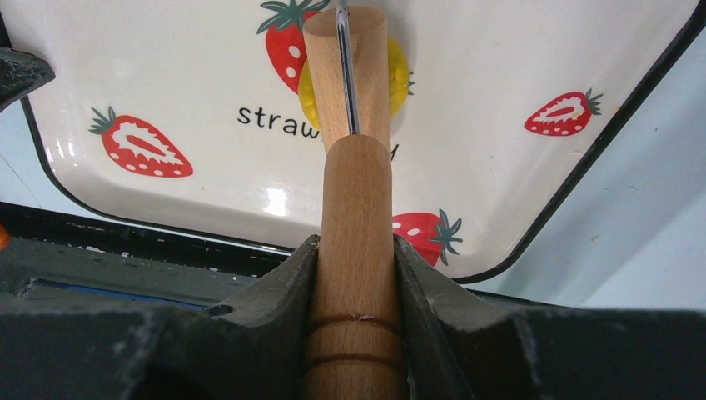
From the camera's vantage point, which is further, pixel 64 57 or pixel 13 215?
pixel 13 215

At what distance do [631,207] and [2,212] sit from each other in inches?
19.62

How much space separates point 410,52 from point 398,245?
0.124m

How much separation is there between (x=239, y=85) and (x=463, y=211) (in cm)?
18.6

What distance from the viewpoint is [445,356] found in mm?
63

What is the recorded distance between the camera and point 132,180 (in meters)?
0.258

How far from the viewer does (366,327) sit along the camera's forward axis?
9.9cm

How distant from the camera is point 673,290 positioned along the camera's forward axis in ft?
1.146

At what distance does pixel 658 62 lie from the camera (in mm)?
206

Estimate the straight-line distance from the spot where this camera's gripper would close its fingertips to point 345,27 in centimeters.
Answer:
9.2

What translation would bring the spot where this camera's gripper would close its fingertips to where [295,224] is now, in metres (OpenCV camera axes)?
(-0.048, 0.001, 0.140)

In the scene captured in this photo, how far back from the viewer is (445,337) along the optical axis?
6.3cm

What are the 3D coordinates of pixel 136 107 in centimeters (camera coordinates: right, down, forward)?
(-13.7, -5.9, 22.2)

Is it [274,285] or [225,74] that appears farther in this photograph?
[225,74]

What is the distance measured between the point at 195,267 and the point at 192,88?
0.569ft

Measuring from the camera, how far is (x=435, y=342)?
0.229ft

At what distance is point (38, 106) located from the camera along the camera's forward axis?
0.721 ft

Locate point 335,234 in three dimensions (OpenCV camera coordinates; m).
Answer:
(-0.007, 0.011, 0.120)

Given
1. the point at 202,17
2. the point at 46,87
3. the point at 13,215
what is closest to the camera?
the point at 202,17

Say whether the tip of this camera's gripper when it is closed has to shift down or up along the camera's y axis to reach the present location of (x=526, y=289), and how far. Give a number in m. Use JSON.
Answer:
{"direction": "down", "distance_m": 0.069}

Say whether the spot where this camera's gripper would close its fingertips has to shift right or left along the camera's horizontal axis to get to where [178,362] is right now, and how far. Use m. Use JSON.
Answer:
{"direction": "left", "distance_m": 0.020}

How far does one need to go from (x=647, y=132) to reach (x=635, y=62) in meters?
0.056

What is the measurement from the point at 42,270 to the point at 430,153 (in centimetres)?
35.8

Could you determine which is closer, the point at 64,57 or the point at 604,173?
the point at 64,57

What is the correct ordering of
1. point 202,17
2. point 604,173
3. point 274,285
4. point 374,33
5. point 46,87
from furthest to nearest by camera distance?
point 604,173 > point 46,87 > point 202,17 > point 374,33 > point 274,285

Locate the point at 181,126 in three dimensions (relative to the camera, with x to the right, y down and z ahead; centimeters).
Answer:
(-11.2, -4.9, 23.0)

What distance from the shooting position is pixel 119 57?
0.202 metres
